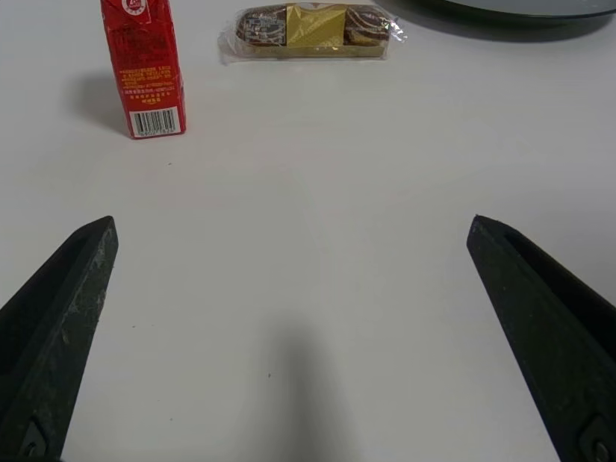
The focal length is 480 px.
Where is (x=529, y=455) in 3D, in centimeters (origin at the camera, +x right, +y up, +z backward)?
(7.8, -8.0, -18.1)

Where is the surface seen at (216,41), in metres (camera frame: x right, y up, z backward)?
(-0.073, 0.152, -0.381)

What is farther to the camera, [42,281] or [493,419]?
[493,419]

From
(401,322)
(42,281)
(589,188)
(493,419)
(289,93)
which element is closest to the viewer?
(42,281)

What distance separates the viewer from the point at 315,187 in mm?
270

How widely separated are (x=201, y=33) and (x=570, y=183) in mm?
289

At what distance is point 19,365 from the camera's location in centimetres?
6.9

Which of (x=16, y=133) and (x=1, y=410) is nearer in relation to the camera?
(x=1, y=410)

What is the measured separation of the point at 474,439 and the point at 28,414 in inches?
6.38

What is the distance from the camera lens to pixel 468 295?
0.748ft

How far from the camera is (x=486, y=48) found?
39.3 centimetres

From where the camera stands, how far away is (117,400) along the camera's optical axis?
0.587ft

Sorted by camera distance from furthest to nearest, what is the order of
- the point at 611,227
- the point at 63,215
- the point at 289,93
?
the point at 289,93 > the point at 611,227 > the point at 63,215

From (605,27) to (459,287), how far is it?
32.7cm

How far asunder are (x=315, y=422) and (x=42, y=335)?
0.419ft

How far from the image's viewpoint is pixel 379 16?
365 mm

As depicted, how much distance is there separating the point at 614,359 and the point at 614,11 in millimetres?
412

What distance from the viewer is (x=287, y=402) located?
0.185 metres

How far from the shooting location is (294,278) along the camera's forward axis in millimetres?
226

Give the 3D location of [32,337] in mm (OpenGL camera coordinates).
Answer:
(-45, -18, -74)

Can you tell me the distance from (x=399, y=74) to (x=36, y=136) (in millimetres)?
253

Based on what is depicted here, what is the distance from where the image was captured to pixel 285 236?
0.244 m
